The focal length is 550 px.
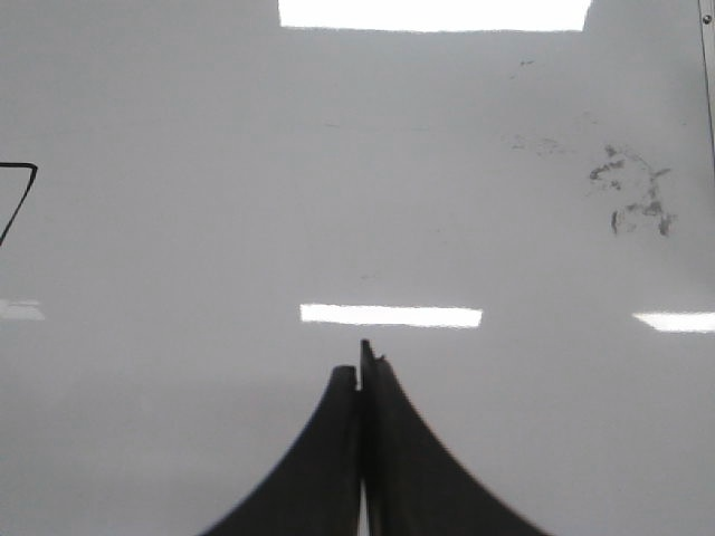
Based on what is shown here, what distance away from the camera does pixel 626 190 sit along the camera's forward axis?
352 mm

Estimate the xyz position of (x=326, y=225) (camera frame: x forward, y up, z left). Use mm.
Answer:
(347, 19, 17)

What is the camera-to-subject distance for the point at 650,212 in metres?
0.35

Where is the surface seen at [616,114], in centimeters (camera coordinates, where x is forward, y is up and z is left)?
(36.0, 9.1, -17.0)

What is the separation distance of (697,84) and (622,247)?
0.403 ft

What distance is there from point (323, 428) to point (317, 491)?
17 millimetres

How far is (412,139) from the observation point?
35.7 cm

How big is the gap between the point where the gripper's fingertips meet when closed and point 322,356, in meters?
0.22

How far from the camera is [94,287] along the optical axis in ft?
1.12

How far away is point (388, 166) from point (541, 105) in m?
0.11

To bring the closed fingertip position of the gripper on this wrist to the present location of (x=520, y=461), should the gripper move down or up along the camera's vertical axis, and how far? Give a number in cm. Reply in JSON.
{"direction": "down", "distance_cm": 9.0}

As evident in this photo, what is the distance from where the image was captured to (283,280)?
34.1 cm

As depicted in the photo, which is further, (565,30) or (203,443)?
(565,30)

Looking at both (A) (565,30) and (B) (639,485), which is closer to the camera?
(B) (639,485)

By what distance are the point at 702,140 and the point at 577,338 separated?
154 millimetres

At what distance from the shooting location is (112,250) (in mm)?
344

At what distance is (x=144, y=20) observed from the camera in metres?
0.37

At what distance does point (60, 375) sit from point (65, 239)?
0.273 ft

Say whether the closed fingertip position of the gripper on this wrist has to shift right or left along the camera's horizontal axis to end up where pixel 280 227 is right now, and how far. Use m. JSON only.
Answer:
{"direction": "left", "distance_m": 0.049}

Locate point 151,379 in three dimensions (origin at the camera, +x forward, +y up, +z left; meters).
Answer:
(0.332, -0.074, 0.122)

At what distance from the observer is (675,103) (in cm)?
36.1

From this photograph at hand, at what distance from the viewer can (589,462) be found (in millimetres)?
326

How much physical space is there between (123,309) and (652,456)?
32.8cm

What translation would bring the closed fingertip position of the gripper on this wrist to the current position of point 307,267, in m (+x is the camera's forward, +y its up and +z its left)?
(0.226, 0.024, 0.032)

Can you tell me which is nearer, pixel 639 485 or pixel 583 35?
pixel 639 485
